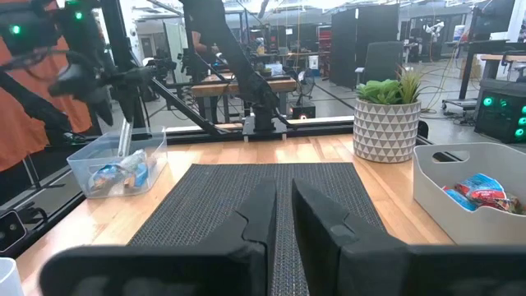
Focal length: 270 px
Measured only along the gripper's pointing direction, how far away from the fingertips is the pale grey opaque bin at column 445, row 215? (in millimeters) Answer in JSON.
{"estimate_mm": 198}
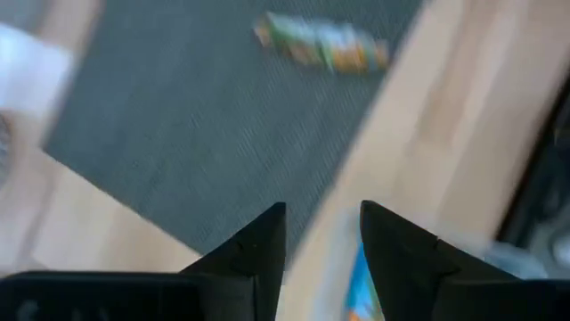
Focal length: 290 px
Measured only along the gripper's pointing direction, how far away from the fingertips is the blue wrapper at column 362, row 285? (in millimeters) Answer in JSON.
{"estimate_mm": 123}
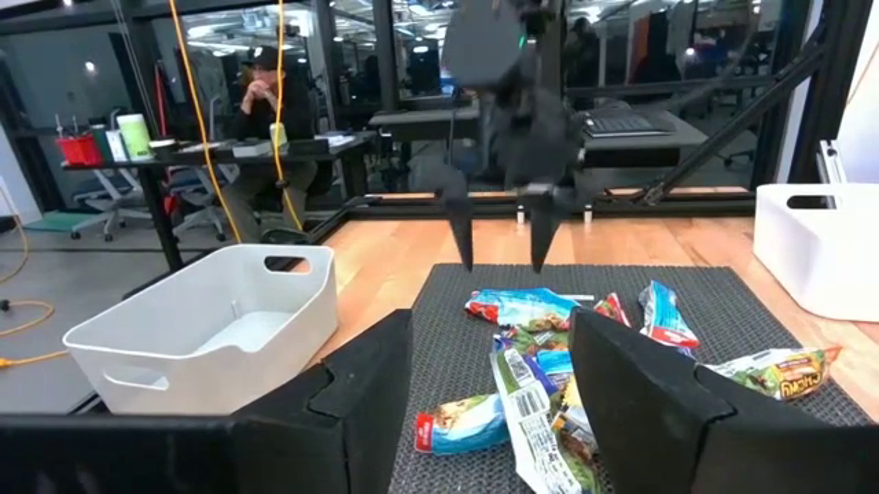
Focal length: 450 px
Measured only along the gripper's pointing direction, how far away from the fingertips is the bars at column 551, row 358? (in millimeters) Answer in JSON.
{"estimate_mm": 209}
